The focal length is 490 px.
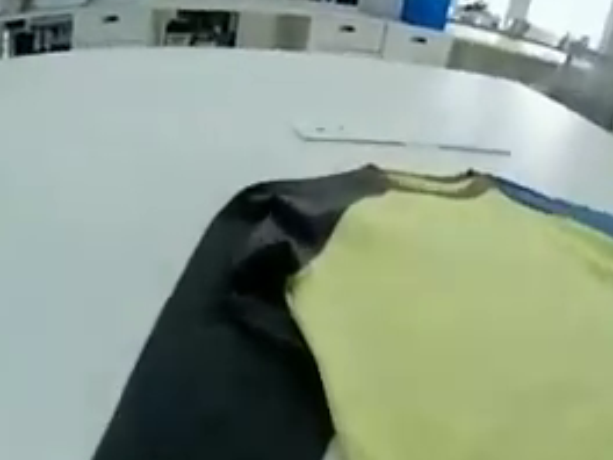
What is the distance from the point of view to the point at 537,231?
1.360 feet

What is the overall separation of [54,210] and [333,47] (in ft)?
7.49

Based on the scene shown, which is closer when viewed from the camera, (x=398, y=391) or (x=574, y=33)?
(x=398, y=391)

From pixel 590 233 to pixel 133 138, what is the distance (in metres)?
0.50

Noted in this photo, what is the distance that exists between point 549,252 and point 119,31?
231.7 centimetres

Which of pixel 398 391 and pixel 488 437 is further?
pixel 398 391

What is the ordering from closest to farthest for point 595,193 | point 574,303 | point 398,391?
point 398,391 → point 574,303 → point 595,193

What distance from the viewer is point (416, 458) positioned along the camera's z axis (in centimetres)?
20.2

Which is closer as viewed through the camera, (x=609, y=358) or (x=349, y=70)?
(x=609, y=358)

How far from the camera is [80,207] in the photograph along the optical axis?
0.39m

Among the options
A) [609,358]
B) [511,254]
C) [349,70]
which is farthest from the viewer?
[349,70]

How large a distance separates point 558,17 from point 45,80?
552.2 centimetres

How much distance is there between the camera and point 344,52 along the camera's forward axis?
2.46m

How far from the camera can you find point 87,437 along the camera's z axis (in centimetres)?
19.9

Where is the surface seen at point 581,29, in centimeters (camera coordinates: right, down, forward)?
(282.2, -228.0, 436.7)

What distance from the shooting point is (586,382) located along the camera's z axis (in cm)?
25.2

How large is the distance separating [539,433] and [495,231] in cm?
21.8

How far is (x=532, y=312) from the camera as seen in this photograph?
1.023 ft

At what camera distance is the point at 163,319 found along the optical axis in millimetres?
274

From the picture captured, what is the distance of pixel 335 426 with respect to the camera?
0.22 m

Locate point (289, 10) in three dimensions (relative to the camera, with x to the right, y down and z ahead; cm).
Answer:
(-12.9, -113.6, 236.9)

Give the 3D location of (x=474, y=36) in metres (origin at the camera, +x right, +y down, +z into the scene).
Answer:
(1.006, -1.257, 2.806)

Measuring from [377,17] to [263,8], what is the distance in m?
0.67
